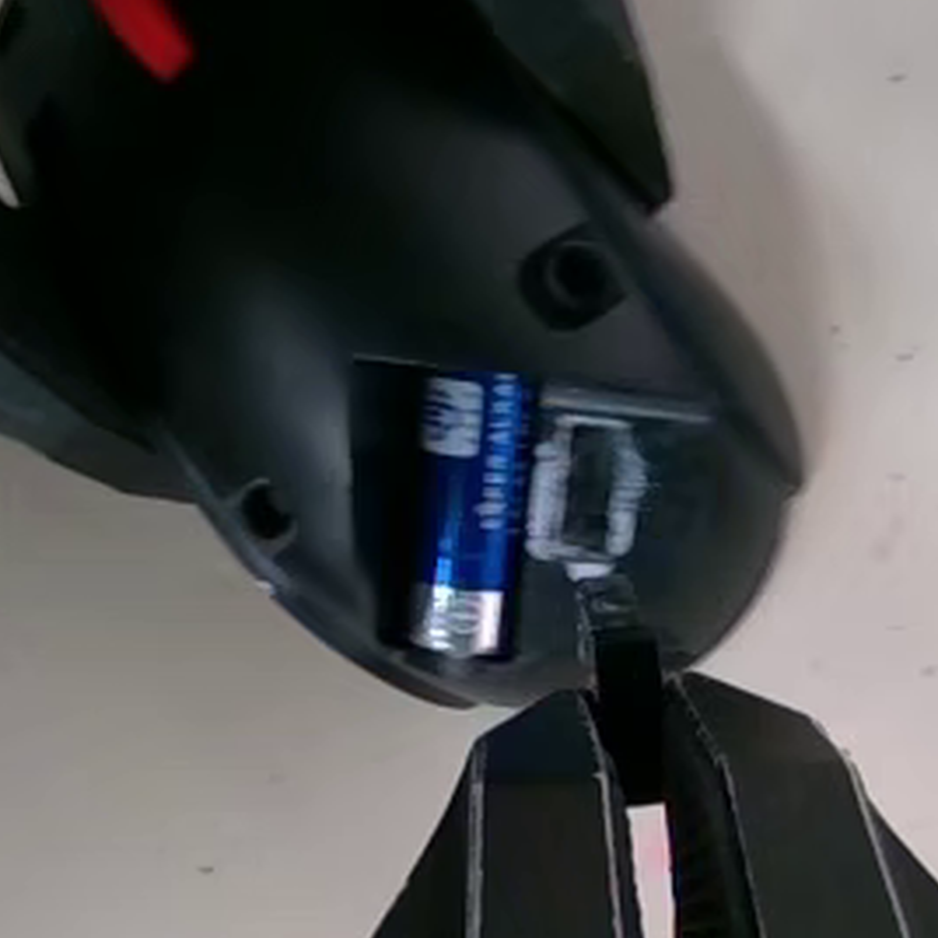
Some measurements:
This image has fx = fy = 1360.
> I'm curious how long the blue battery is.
Looks like 3.0 cm.
